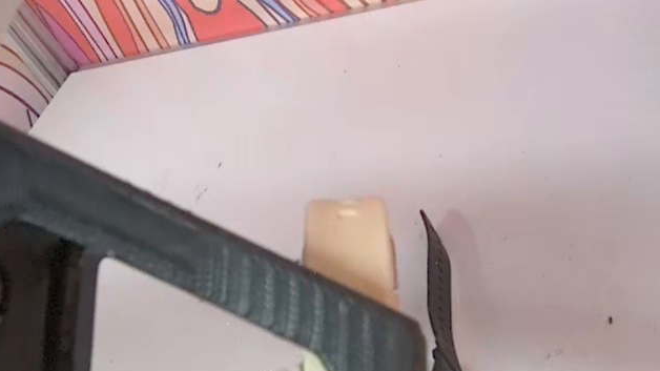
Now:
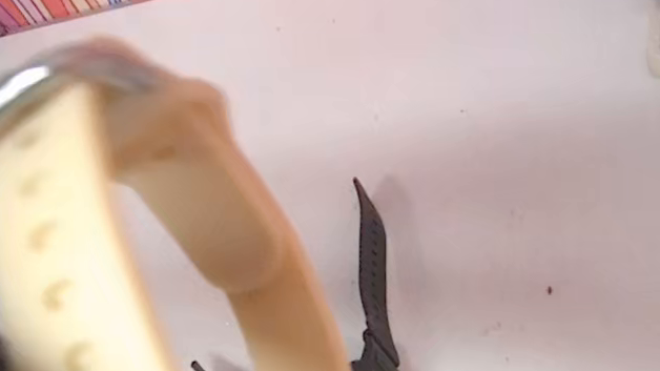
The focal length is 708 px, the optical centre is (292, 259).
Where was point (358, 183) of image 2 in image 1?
[424, 215]
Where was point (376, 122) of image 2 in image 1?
[440, 160]
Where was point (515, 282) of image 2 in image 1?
[576, 311]
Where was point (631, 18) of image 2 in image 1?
out of view
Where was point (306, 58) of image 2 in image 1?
[371, 99]
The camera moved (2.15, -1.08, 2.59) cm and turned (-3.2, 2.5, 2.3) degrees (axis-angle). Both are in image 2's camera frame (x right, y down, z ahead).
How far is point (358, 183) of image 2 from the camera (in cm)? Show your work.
Match in image 1: (424, 215)
Lens distortion: small
With the camera's turn undone = (424, 215) rotated by (3.2, -2.5, -2.3) degrees = (390, 171)
Shift in x = 390 − 358 = 32 px
Pixels from centre = 390 − 292 = 98 px
Depth = (focal length × move right − pixels from centre × move ahead) ÷ shift = (708 × 2.15 − 98 × 2.59) ÷ 32 = (1522.2 − 253.82) ÷ 32 = 1268.38 ÷ 32 = 39.6 cm
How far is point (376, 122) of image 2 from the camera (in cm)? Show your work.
Match in image 1: (440, 160)
Lens distortion: small, but non-square pixels can throw off triangulation
Depth by eye ≈ 42.9 cm
